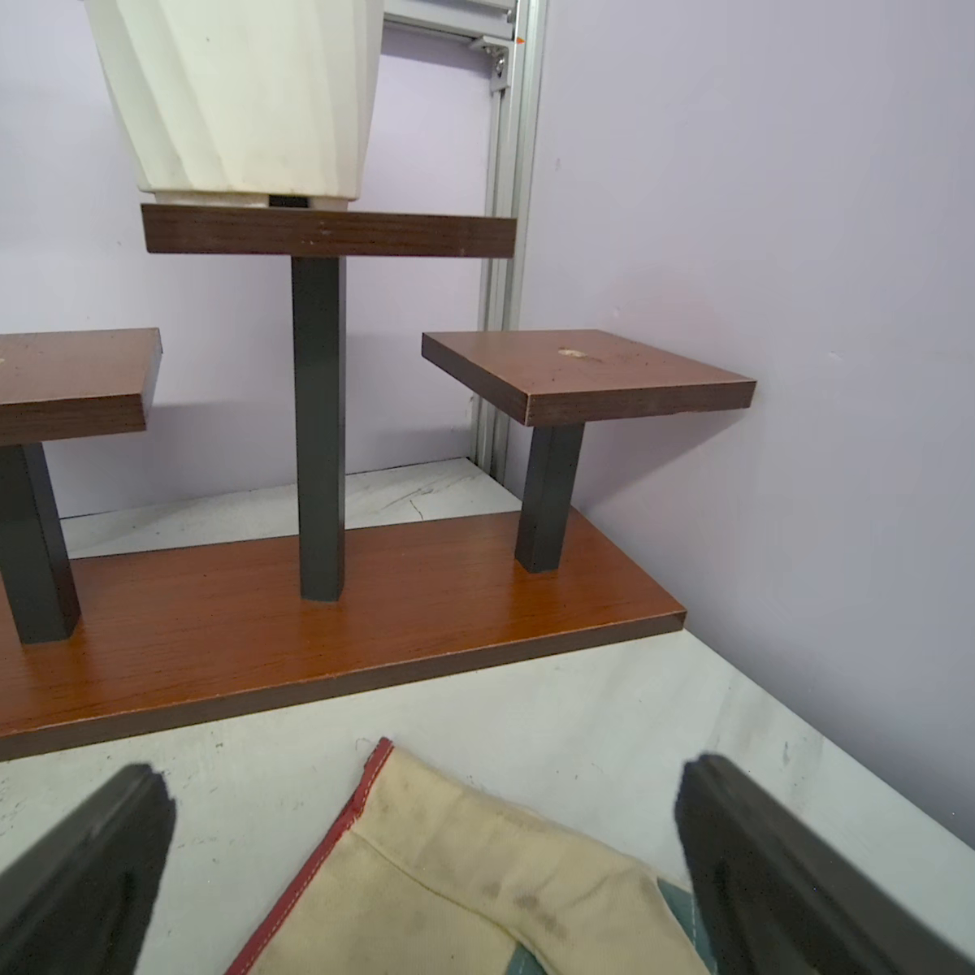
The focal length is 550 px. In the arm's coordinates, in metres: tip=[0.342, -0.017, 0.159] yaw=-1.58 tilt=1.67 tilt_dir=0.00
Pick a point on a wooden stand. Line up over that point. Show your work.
Wooden stand: pixel (239, 640)
Spot straight below the gripper: below the image
Error right in the image ≈ -0.107 m
Error up in the image ≈ 0.198 m
Image right, in the arm's axes = (cos(yaw), sin(yaw)) = (cos(-1.58), sin(-1.58)) = (-0.009, -1.000)
Image up, in the arm's axes = (-sin(yaw), cos(yaw)) = (1.000, -0.009)
Move = error right × image right + error up × image up = -0.107 × (-0.009, -1.000) + 0.198 × (1.000, -0.009) = (0.199, 0.105) m
Goal = tip + move = (0.342, -0.017) + (0.199, 0.105) = (0.541, 0.088) m
Distance to move = √(0.199² + 0.105²) = 0.225 m
Lined up before moving (within 0.02 m)? 0.225 ≥ 0.02, so no
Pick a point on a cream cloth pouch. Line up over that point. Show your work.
Cream cloth pouch: pixel (459, 851)
Spot straight below the gripper: below the image
Error right in the image ≈ 0.018 m
Error up in the image ≈ 0.087 m
Image right, in the arm's axes = (cos(yaw), sin(yaw)) = (cos(-1.58), sin(-1.58)) = (-0.009, -1.000)
Image up, in the arm's axes = (-sin(yaw), cos(yaw)) = (1.000, -0.009)
Move = error right × image right + error up × image up = 0.018 × (-0.009, -1.000) + 0.087 × (1.000, -0.009) = (0.087, -0.019) m
Goal = tip + move = (0.342, -0.017) + (0.087, -0.019) = (0.429, -0.036) m
Distance to move = √(0.087² + (-0.019)²) = 0.089 m
Lined up before moving (within 0.02 m)? 0.089 ≥ 0.02, so no
